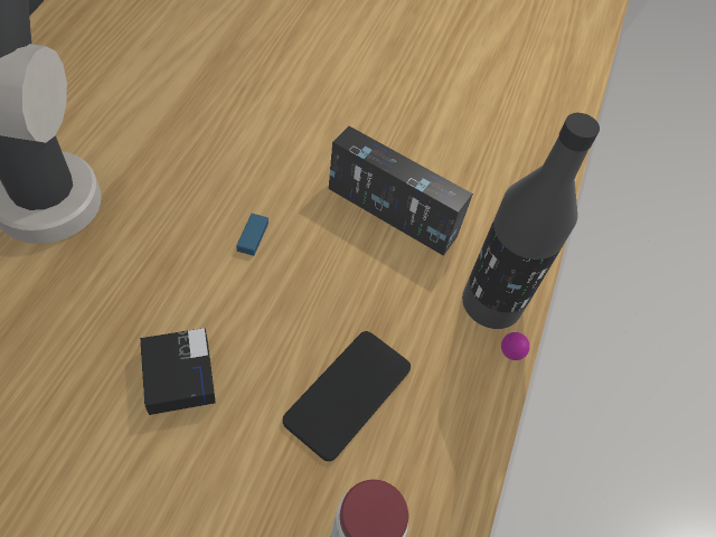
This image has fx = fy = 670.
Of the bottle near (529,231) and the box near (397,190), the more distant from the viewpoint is the box.
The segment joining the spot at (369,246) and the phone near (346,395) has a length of 20.9cm.
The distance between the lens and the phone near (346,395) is 73.8cm.
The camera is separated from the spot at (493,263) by 72.2cm.
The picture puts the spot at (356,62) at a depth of 105.2cm.
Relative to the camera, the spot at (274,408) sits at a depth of 73.1cm.
